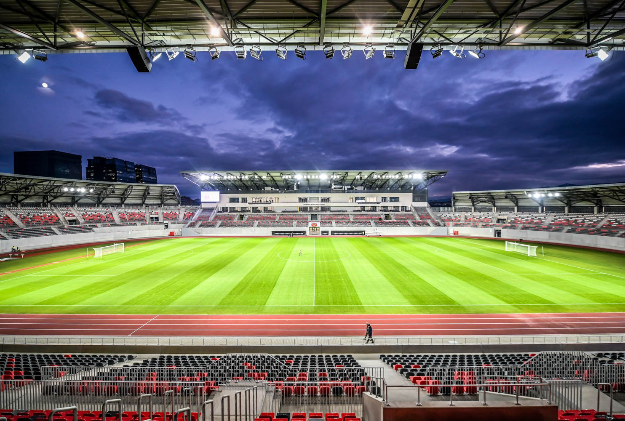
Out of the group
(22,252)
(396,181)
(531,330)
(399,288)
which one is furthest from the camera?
(396,181)

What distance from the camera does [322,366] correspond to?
10.1 m

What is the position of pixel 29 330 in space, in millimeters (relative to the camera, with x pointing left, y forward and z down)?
(14966, 13500, 6354)

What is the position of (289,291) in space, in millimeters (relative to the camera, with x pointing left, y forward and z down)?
(1673, 18969, 6051)

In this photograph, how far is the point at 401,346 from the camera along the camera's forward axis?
1175cm

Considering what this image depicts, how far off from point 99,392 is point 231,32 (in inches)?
501

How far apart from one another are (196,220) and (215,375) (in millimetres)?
58572

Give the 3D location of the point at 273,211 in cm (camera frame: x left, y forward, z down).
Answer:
(981, 6431, 37)

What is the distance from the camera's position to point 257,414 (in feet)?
22.0

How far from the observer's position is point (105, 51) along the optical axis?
10797 millimetres

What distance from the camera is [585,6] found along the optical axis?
8711 millimetres

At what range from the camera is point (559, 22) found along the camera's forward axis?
9.45 metres

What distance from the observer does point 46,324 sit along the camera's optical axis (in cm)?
1407

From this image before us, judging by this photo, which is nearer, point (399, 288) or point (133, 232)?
point (399, 288)

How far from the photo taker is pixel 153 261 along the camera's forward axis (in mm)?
29422

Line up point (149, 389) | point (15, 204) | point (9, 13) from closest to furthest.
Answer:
point (149, 389)
point (9, 13)
point (15, 204)

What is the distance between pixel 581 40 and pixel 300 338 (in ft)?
57.9

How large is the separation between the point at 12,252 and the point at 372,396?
162 ft

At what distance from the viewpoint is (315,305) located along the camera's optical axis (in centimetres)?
1658

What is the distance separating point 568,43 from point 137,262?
1459 inches

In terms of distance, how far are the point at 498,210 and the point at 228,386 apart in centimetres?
6899

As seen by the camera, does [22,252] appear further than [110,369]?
Yes
